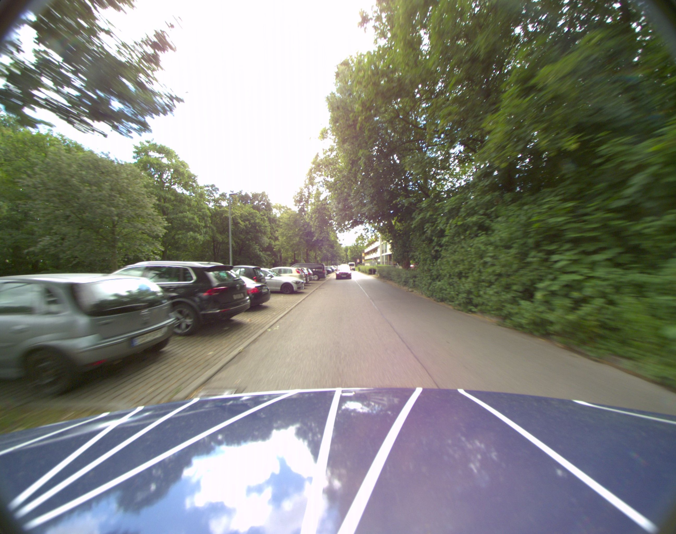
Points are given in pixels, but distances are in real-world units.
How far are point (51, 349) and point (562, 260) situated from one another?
7413 millimetres

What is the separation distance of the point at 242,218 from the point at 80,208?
21.7 metres

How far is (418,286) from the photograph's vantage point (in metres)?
11.2

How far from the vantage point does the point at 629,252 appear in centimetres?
373

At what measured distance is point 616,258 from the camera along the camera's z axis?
12.4ft

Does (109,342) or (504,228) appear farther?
(504,228)

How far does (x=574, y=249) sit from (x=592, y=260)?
313 mm

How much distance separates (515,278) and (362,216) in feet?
24.9

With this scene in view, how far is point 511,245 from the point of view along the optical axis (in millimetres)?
4798

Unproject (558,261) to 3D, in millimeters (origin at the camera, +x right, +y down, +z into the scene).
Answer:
(3911, -142, 4233)

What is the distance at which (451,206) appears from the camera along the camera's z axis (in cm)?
750

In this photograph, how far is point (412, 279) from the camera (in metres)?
13.0

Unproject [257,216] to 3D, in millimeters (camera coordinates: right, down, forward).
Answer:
(-12058, -7753, 34899)

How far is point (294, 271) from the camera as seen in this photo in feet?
52.6

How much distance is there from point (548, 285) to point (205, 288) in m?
6.82

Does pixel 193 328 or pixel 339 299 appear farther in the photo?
pixel 339 299

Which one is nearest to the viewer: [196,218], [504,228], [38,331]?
[38,331]

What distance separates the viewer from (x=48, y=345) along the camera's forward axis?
274 centimetres

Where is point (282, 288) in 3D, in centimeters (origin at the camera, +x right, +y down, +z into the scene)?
(-312, 106, 1310)

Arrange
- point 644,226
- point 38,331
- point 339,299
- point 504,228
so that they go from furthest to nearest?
1. point 339,299
2. point 504,228
3. point 644,226
4. point 38,331

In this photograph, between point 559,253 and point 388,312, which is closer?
point 559,253

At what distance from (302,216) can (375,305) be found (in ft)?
78.3

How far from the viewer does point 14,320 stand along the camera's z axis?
10.3ft
